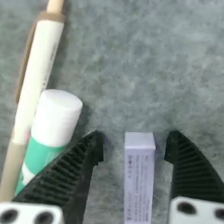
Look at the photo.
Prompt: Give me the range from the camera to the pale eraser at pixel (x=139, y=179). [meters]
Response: 0.114 m

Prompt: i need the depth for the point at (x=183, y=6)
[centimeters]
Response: 9.3 cm

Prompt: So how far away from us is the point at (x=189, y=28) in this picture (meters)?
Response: 0.095 m

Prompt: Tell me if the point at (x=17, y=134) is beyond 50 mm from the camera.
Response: Yes

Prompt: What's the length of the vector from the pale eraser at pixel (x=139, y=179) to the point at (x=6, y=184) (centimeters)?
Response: 7.4 cm

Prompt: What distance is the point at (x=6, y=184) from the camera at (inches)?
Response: 4.9 in

